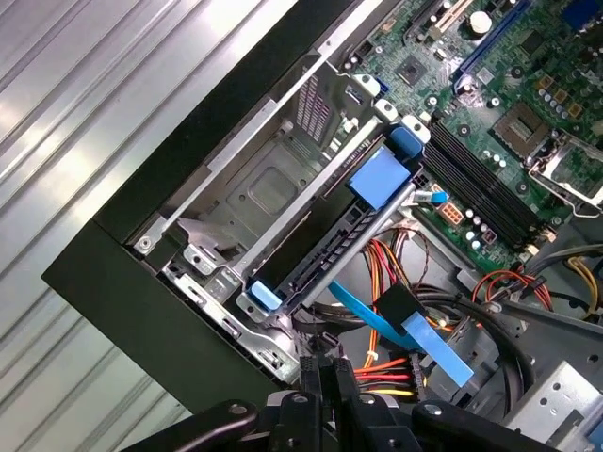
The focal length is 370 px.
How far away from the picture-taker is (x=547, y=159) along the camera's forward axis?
0.329m

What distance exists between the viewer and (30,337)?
0.333 metres

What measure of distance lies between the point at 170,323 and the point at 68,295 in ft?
0.154

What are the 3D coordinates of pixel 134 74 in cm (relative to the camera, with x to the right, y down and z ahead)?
(-15.3, -14.3, 33.8)

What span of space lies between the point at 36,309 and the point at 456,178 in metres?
0.394

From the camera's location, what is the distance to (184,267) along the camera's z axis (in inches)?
7.29

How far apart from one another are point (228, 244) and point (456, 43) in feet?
0.890

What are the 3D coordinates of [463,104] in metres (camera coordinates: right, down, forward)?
(0.145, -0.114, 0.333)

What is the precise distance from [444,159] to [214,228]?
8.11 inches

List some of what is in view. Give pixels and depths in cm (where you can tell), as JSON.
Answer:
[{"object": "flat blue cable", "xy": [415, 333]}, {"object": "bare metal bay floor", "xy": [268, 188], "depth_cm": 33.9}, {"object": "disk", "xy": [320, 247], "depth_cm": 19.1}]

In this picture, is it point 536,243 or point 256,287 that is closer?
point 256,287

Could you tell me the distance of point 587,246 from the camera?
328 mm

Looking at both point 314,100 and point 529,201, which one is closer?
point 314,100

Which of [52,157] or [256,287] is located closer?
[256,287]

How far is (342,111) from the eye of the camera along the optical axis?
0.229m

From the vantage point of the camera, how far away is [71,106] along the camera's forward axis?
335 millimetres

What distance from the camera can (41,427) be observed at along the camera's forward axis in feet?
1.087

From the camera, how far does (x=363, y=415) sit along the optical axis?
9.8 centimetres
